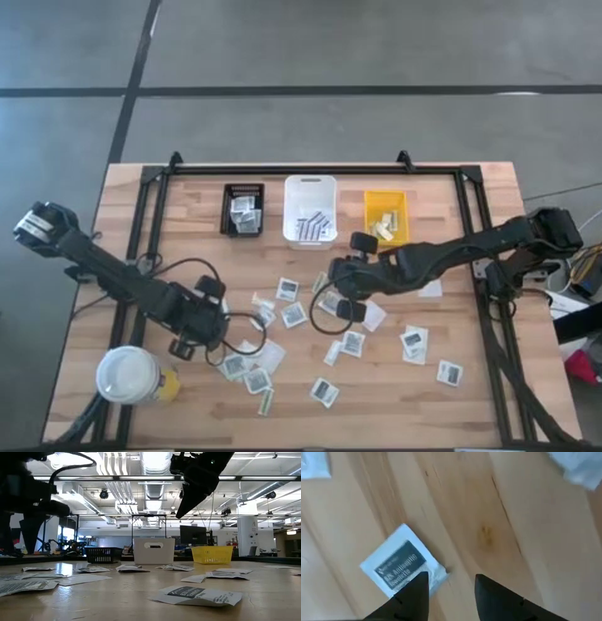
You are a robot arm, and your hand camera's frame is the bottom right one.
How far left or right of the fingertips is the dark-patched white packet at (402,565), in centimeters? Use signs: + is right.
-3.5
What's the forward offset of the dark-patched white packet at (402,565) from the fingertips along the tool axis, in centimeters?
3.6
